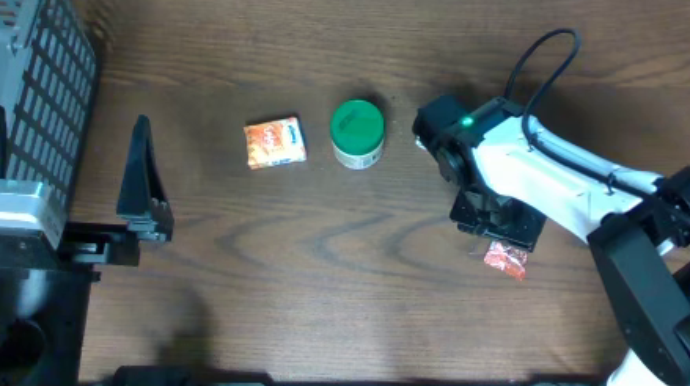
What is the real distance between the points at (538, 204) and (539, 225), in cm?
20.6
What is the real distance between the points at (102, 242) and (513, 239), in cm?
46.2
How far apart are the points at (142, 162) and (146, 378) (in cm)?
32.8
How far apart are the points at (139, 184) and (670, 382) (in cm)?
38.1
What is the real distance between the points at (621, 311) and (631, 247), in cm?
6.2
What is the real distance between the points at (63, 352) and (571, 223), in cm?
36.8
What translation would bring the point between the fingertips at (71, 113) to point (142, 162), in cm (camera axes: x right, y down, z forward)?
5.5, 3.2, -2.1
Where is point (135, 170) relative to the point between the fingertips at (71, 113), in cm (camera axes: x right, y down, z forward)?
5.3, 3.7, -2.7
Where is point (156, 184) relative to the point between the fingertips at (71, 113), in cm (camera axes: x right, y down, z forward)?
5.6, 4.9, 0.7
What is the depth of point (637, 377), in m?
0.608
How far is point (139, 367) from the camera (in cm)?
71.6
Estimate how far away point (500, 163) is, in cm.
61.2
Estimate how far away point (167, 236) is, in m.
0.496
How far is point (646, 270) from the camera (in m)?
0.462
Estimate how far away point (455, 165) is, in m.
0.664
